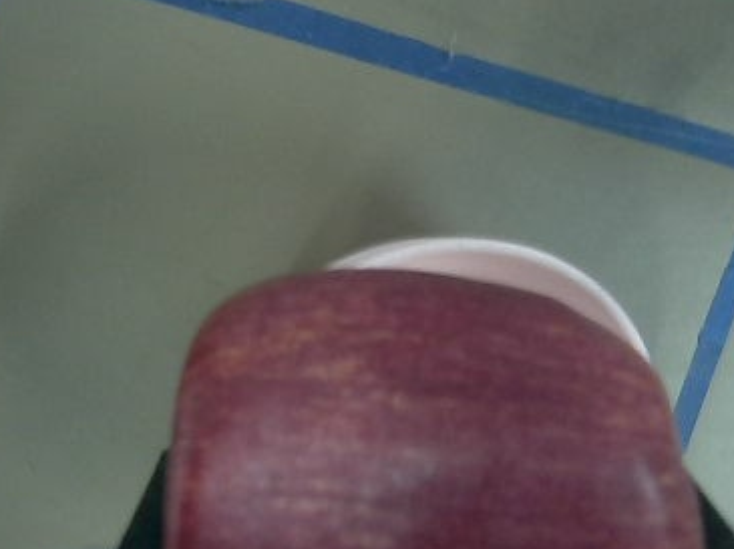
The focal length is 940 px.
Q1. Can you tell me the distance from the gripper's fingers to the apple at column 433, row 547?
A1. 0.055 m

